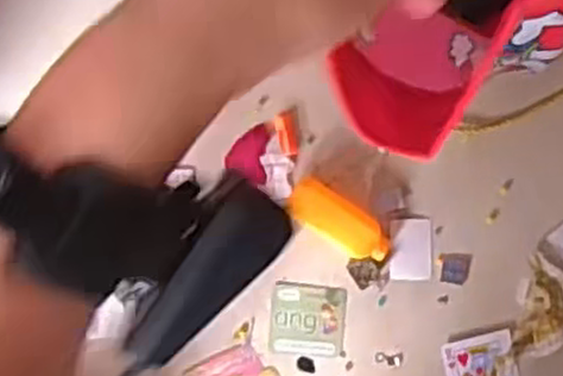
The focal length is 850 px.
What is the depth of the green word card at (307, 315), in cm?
67.9
